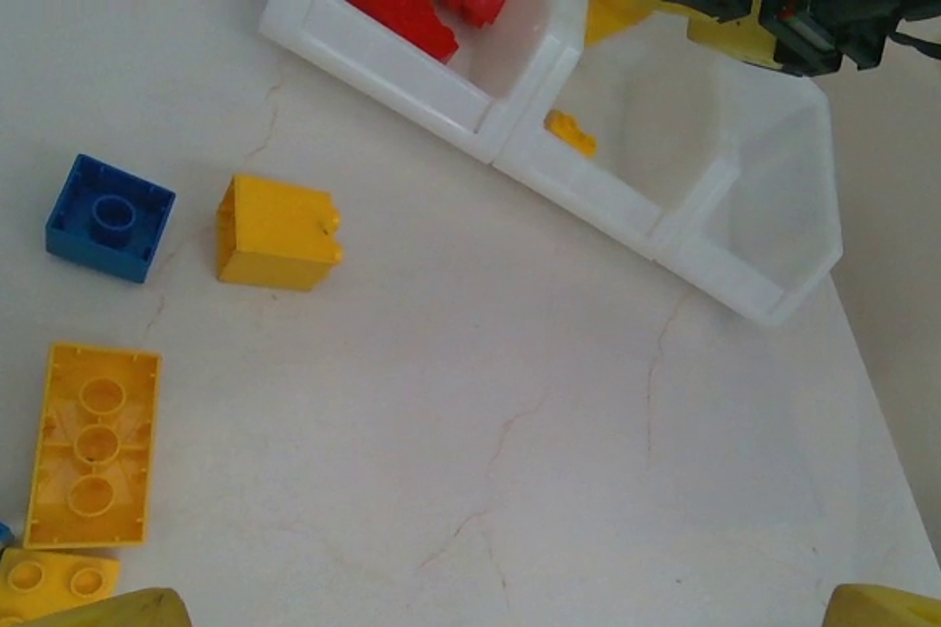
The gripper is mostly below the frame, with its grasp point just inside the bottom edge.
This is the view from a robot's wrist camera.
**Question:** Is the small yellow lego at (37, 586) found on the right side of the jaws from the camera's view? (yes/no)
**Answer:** no

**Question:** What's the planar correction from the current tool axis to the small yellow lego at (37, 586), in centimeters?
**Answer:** left: 13.8, then down: 6.3

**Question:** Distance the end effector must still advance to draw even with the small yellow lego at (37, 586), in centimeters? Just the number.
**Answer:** 7.2

